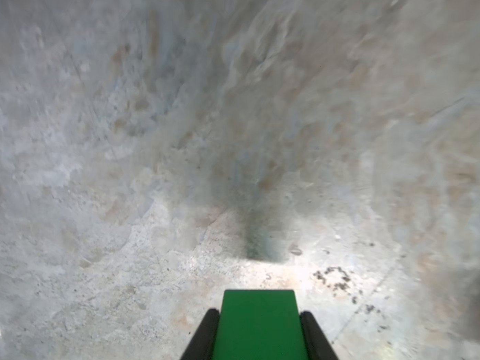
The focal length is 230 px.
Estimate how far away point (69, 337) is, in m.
0.17
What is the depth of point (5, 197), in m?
0.15
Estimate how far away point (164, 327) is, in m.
0.16
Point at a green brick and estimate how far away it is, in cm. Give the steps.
Pixel: (259, 351)
Endpoints: (215, 339), (303, 339)
Size in pixels = 303 − 215 = 88 px
Actual size ≈ 2.9 cm
Distance from the camera = focal length × actual size ÷ size in pixels = 230 × 2.9 ÷ 88 = 7.6 cm
